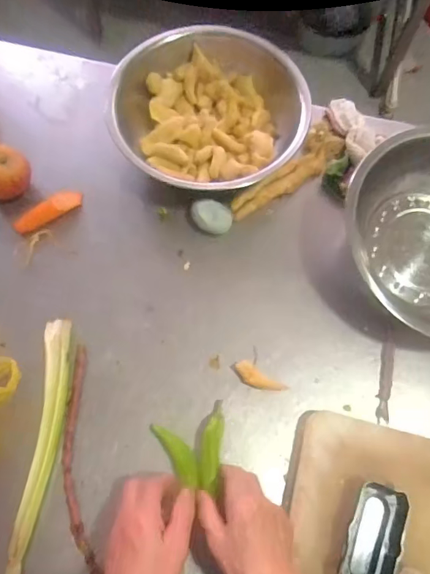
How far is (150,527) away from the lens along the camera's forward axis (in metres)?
0.420

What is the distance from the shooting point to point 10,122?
2.213ft

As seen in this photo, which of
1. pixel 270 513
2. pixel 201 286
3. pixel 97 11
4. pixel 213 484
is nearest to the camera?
pixel 270 513

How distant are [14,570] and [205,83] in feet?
2.241

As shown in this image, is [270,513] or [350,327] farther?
[350,327]

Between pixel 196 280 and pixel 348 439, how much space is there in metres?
0.272

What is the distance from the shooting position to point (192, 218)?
0.630m

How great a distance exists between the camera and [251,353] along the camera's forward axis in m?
0.574

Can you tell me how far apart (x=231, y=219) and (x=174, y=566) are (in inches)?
16.34

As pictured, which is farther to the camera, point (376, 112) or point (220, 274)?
point (376, 112)

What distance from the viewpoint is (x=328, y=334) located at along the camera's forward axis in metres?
0.590

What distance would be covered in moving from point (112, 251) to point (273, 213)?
23.2cm

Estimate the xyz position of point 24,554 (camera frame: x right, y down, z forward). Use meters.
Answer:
(-0.201, 0.282, 0.476)

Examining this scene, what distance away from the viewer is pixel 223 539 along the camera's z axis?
42.3 centimetres

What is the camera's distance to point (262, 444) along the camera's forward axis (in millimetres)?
535

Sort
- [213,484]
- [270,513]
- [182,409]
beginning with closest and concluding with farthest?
[270,513] → [213,484] → [182,409]

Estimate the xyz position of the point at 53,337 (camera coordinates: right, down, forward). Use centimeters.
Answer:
(-20.0, 6.3, 55.8)

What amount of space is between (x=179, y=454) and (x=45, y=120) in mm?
525

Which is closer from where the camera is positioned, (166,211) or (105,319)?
(105,319)

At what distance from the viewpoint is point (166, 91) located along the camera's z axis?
2.258ft

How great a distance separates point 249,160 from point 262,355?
28.2 cm

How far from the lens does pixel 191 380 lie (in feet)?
1.848

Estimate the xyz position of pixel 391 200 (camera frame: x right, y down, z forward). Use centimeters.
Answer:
(24.5, -12.1, 62.7)
